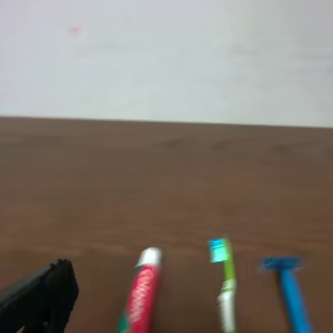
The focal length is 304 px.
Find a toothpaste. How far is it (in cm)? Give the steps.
Location: (140, 296)
Edge pixels: (131, 288), (155, 293)
Span in pixels = sqrt((155 - 131)^2 + (293 - 288)^2) = 25 px
Real span ≈ 2.2 cm
Depth = focal length * real span / span in pixels = 304 * 2.2 / 25 = 26.8 cm
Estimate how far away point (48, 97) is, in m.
0.567
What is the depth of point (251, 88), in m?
0.578
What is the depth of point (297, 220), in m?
0.379
